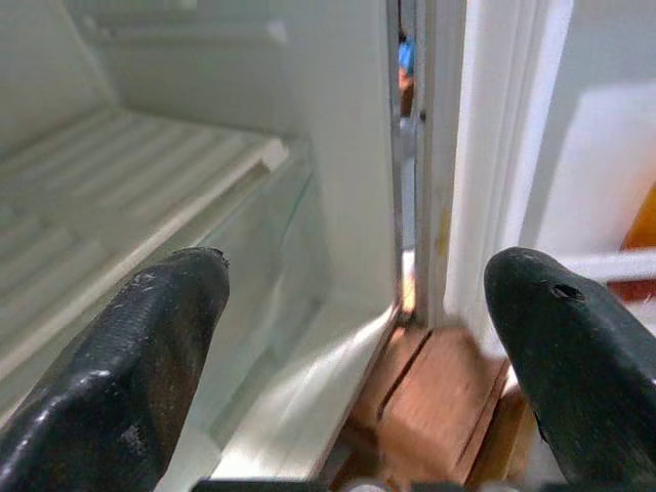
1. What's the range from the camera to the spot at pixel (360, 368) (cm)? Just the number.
47.0
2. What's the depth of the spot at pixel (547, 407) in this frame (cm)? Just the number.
8.0
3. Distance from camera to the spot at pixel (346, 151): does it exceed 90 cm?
no
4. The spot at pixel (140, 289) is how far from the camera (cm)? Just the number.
7.4
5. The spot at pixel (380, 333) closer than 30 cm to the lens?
no
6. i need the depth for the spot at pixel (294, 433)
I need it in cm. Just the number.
41.9
